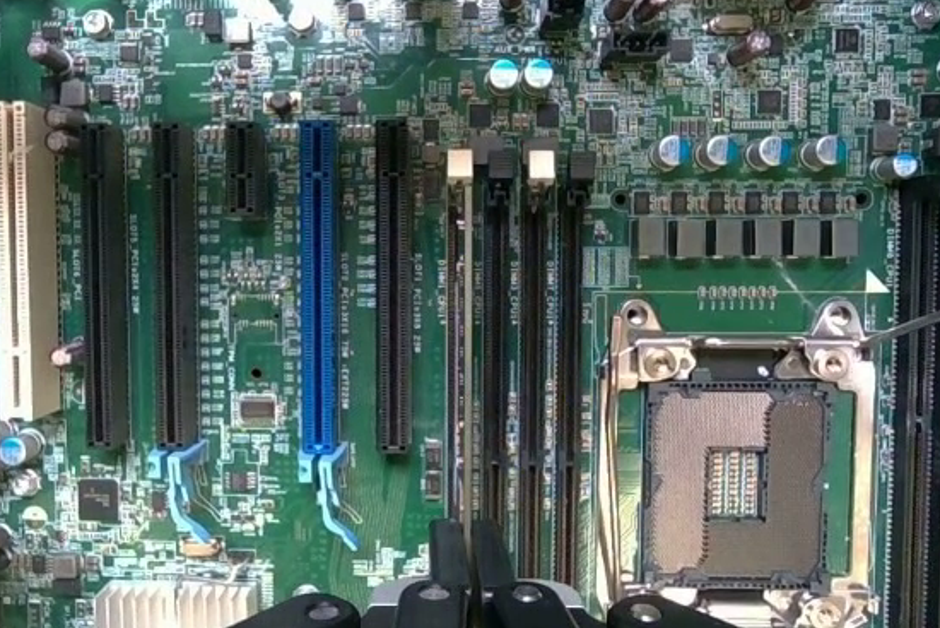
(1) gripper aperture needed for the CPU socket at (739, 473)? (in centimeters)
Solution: It measures about 4.9cm.
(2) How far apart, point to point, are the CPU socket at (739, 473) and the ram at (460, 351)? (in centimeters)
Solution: About 8.6cm.
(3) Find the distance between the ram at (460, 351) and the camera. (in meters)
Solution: I'd estimate 0.191m.
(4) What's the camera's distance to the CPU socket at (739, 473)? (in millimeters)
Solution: That's 188mm.
